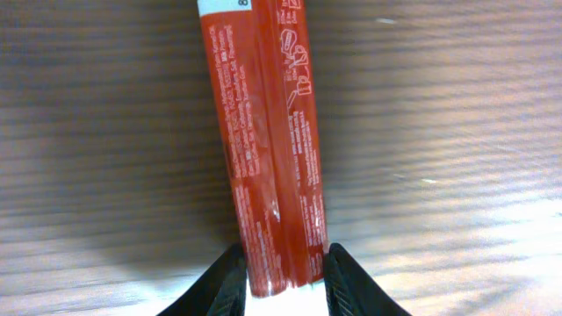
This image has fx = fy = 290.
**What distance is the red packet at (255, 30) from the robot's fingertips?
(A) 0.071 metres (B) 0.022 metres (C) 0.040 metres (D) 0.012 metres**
A

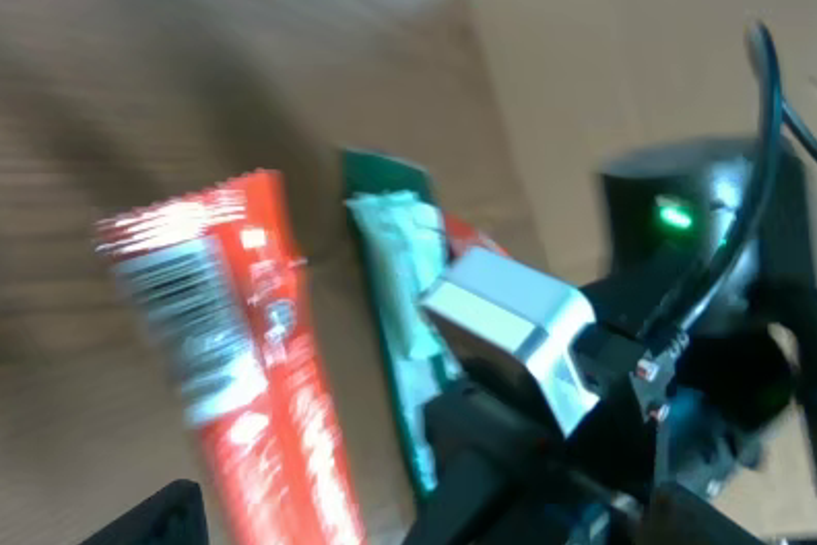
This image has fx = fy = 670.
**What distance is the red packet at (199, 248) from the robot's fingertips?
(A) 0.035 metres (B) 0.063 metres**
B

